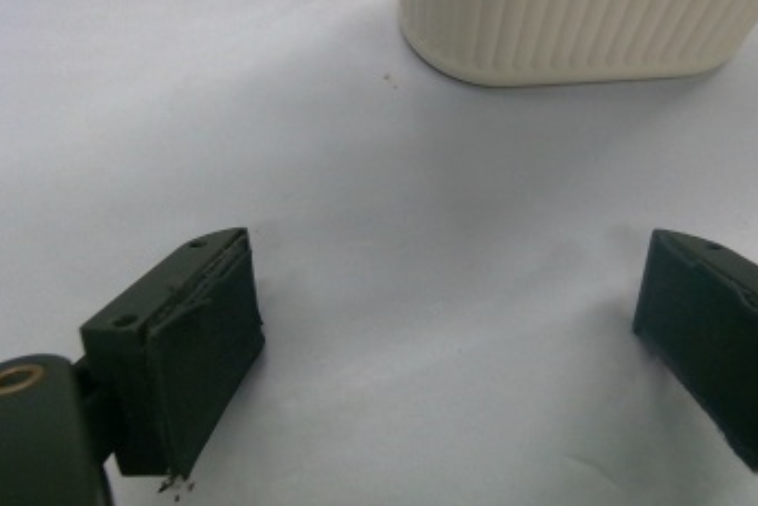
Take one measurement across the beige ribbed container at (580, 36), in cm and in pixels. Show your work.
True size ≈ 9.0 cm
Edges: (407, 41), (741, 41)
Apparent size = 741 − 407 = 334 px
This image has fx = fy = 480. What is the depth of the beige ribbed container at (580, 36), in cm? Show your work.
Distance = focal length × true size / apparent size = 480 × 9.0 / 334 = 12.9 cm
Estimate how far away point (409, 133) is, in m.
0.124
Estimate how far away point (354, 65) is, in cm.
13.4
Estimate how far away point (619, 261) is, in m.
0.110
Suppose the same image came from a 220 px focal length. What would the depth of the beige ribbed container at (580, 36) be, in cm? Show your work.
Distance = focal length × true size / apparent size = 220 × 9.0 / 334 = 5.9 cm
